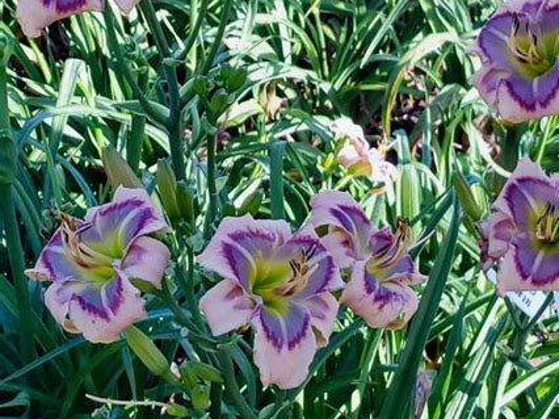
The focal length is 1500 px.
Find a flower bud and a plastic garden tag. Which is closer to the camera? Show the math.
Flower bud: pixel (148, 353), depth ≈ 120.5 cm
Plastic garden tag: pixel (522, 297), depth ≈ 135.7 cm
Comparison: 120.5 < 135.7
Closer: flower bud
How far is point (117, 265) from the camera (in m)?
1.130
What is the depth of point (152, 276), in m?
1.139
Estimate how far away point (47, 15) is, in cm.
116.8
